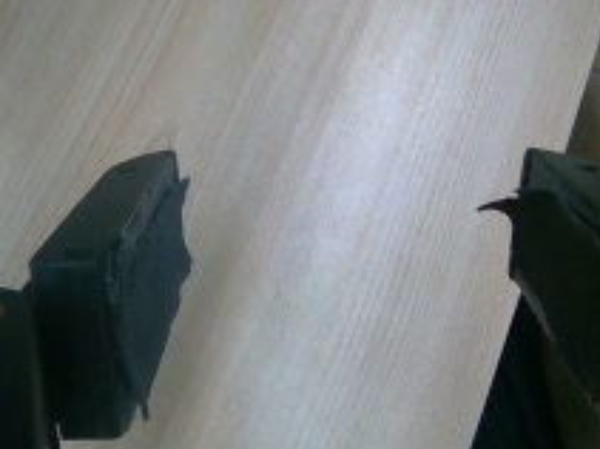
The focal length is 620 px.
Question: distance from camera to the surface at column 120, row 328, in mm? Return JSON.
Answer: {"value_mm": 78}

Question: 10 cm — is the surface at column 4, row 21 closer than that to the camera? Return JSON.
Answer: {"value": false}

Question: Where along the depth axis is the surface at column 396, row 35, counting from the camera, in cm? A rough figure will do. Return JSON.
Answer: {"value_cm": 20}

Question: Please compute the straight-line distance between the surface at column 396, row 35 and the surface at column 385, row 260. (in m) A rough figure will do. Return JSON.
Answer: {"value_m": 0.07}

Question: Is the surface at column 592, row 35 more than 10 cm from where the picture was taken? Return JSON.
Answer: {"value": true}

